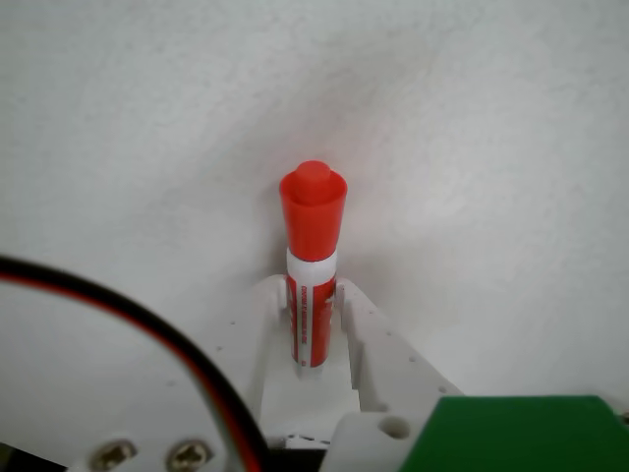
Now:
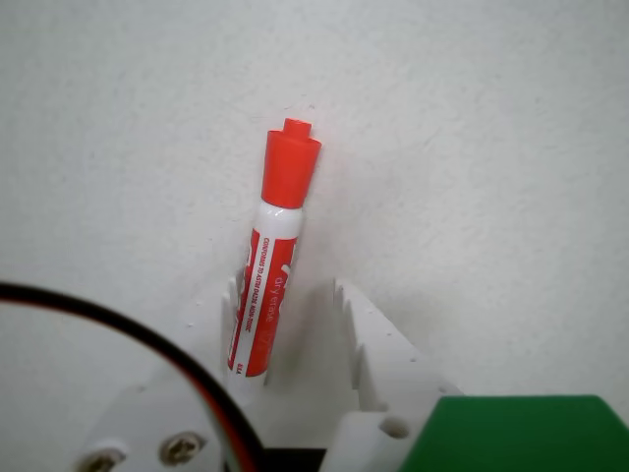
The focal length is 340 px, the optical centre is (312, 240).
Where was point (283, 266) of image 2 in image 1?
moved
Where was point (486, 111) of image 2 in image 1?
out of view
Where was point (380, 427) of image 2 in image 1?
on the gripper
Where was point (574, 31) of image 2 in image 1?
out of view
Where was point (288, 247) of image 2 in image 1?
moved
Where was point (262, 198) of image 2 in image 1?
moved
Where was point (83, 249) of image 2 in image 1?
out of view
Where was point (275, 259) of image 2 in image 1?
moved
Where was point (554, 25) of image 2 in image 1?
out of view
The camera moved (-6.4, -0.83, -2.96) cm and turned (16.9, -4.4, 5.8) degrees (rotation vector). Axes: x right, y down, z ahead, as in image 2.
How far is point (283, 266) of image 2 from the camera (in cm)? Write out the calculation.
In image 1: it moved, so can't triangulate
Depth: about 12.2 cm
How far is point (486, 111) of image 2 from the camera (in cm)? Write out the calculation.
In image 1: out of view, so can't triangulate
Depth: about 11.2 cm
